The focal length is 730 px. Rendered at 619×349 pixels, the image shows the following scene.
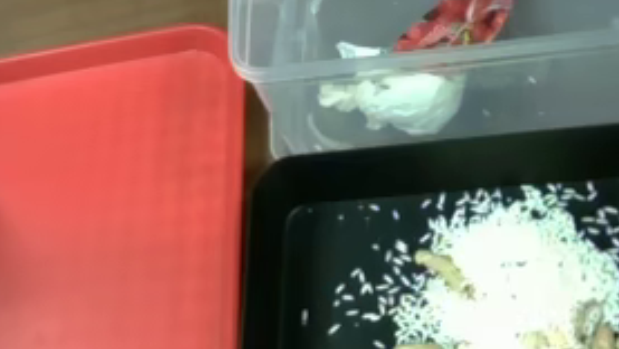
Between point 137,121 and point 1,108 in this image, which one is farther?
point 1,108

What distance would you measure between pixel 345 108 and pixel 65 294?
20.6 cm

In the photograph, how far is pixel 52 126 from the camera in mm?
518

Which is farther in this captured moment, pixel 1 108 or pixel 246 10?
pixel 1 108

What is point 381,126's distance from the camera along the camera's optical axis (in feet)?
1.411

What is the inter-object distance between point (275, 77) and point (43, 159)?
8.70 inches

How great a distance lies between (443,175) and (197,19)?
0.780ft

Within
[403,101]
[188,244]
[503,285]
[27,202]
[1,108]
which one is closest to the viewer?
[503,285]

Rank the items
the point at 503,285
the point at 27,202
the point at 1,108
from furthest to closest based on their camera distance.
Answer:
the point at 1,108, the point at 27,202, the point at 503,285

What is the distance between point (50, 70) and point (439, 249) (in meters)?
0.322

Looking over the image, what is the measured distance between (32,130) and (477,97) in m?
0.315

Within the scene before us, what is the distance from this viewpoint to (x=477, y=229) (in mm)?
406

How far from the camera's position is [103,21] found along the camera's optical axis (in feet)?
1.868

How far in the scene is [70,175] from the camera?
492 millimetres

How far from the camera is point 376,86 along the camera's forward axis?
42.0 centimetres

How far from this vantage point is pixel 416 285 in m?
0.397

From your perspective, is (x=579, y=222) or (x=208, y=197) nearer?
(x=579, y=222)

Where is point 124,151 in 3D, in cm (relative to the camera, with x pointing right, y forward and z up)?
(-12.6, 49.2, 1.6)

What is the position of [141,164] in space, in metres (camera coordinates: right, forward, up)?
(-0.112, 0.483, 0.006)

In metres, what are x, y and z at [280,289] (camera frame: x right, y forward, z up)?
(-0.017, 0.412, -0.066)

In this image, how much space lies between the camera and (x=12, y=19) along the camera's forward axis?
23.43 inches

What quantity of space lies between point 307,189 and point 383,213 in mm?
47

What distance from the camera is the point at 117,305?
0.432m
